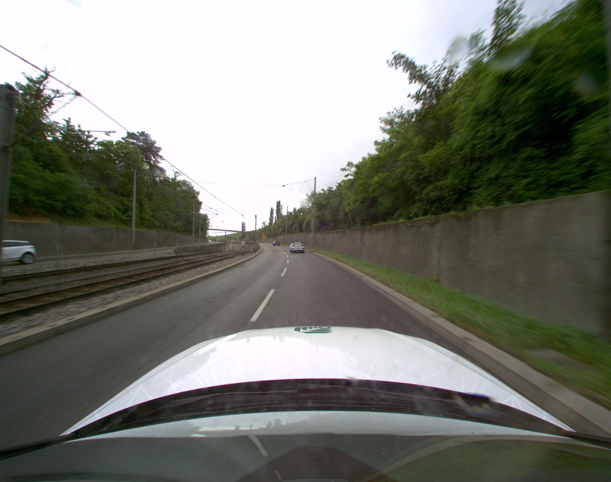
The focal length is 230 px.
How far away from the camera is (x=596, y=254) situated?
2.93m

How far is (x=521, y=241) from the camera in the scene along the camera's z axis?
3.97m

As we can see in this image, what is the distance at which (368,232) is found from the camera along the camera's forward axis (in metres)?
13.7

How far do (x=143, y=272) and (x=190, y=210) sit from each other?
2105 inches

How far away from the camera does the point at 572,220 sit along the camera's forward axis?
3223 mm

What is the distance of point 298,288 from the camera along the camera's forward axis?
7409 millimetres

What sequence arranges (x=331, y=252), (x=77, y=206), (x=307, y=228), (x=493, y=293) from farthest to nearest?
(x=307, y=228), (x=77, y=206), (x=331, y=252), (x=493, y=293)

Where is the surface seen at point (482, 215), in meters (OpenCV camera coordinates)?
(3.74, -0.52, 4.95)

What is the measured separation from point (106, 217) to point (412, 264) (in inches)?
1486

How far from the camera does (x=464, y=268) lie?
5.35 metres

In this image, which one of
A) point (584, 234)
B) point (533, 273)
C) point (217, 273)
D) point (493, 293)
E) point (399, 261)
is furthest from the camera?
point (217, 273)

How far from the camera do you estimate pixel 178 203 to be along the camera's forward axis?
2653 inches

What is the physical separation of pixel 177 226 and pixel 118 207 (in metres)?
19.8

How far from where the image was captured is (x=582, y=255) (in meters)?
3.07

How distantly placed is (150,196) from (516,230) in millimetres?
56192

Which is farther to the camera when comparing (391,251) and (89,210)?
(89,210)

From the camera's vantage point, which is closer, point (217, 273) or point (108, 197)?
point (217, 273)

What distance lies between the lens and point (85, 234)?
24538 mm

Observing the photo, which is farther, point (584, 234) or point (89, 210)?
point (89, 210)

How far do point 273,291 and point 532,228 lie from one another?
20.2ft

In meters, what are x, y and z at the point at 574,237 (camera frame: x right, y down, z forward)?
(3.69, -0.04, 3.19)

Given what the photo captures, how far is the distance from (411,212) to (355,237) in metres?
5.30

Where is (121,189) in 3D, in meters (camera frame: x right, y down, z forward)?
(-29.67, -7.80, 35.98)
